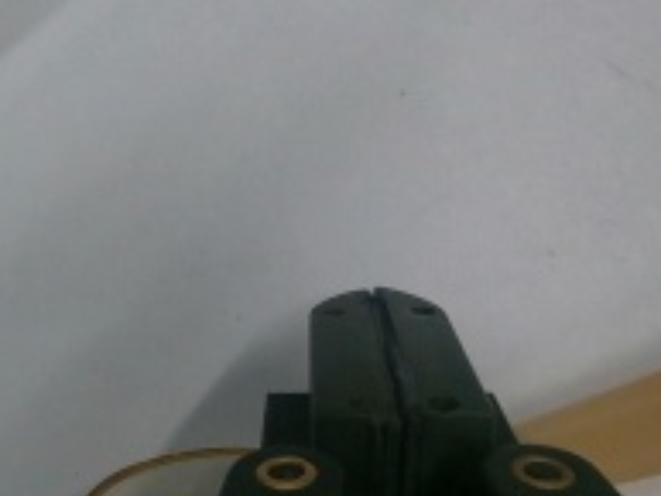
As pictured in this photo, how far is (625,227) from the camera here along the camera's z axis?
0.435ft

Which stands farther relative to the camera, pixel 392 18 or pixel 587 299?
pixel 392 18

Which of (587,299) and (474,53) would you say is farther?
(474,53)

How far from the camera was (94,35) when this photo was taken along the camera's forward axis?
0.14 meters

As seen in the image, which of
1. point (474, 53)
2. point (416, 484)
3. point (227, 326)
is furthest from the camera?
point (474, 53)

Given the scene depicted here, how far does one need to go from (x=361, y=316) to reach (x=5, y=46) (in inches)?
3.58

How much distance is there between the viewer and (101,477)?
0.352 feet

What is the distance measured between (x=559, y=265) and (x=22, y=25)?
0.11m

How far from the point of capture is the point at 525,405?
11.7 centimetres

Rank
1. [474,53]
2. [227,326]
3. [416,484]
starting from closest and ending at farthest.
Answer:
1. [416,484]
2. [227,326]
3. [474,53]

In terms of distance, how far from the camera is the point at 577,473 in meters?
0.07

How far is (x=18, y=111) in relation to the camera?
13.4 cm

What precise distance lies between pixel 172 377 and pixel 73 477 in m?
0.02

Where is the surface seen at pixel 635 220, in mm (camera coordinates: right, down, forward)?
(54, -5, 133)

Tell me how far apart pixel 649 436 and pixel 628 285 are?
0.03 m

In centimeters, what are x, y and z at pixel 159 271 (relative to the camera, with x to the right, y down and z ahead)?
(-2.8, 0.4, 12.2)

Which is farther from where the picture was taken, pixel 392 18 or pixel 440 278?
pixel 392 18

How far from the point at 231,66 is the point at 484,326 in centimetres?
6.7

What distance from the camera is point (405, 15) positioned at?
0.490 ft

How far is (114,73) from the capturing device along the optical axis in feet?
0.46

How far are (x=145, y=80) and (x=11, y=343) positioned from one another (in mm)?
54

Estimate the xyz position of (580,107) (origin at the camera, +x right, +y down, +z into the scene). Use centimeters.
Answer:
(4.7, -2.6, 14.3)

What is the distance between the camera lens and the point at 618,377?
0.12 m
